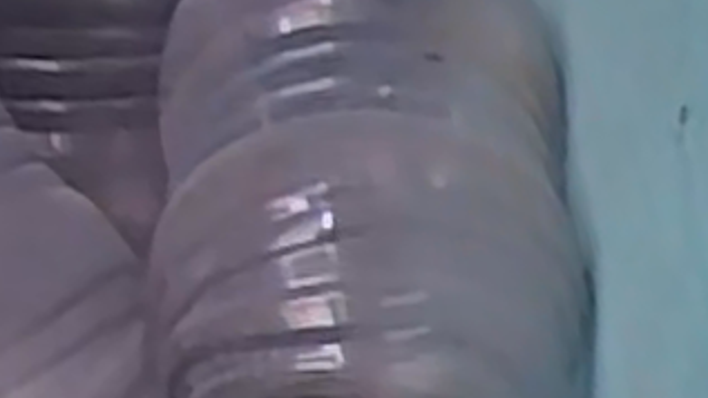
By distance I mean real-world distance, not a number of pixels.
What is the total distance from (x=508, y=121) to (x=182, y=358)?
0.748 feet

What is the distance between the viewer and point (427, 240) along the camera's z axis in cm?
88.2

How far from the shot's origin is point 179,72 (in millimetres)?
1066

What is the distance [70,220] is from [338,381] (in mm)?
244

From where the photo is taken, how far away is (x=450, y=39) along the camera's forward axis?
103.0 cm

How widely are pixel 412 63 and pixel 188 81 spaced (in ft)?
0.55

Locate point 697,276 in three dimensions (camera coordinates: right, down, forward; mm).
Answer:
(167, 38, 859)

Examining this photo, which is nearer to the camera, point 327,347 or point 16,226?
point 327,347

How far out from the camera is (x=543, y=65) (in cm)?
107.5

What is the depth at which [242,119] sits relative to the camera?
3.285ft

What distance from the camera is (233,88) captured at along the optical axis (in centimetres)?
99.7

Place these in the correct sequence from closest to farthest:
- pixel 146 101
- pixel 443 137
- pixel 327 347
pixel 327 347 < pixel 443 137 < pixel 146 101

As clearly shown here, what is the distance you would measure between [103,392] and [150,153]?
0.27m

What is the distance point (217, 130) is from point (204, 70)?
0.132 ft

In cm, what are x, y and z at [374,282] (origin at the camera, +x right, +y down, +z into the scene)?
(1.0, 4.4, 90.1)

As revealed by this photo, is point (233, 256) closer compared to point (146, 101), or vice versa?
point (233, 256)

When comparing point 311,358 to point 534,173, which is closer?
point 311,358

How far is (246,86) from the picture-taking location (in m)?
0.99

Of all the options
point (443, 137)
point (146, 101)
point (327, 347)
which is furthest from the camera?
point (146, 101)

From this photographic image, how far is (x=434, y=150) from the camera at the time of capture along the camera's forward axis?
3.122 feet

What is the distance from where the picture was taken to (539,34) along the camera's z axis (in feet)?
3.54

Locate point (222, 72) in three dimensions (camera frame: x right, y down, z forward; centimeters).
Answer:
(-7.7, -7.4, 100.9)

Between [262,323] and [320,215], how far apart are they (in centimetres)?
6.4
